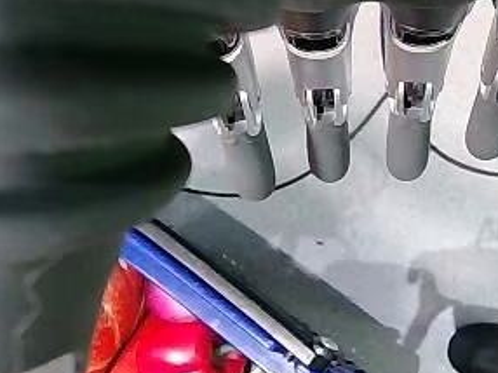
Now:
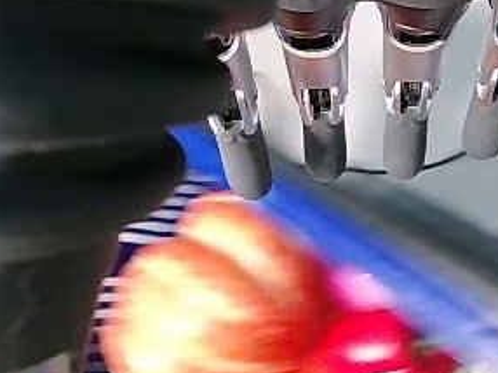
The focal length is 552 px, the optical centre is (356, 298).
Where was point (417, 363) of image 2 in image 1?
[222, 364]
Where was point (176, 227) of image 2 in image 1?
out of view
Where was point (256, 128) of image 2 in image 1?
on the gripper
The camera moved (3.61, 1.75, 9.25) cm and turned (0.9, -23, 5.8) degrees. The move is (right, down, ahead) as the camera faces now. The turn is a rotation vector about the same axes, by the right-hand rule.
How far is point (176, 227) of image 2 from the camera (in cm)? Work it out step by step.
Same point in image 1: out of view, so can't triangulate
Depth ≈ 40.6 cm
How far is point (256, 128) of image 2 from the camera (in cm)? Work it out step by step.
Same point in image 1: it moves with the camera, so can't triangulate
Depth ≈ 17.2 cm
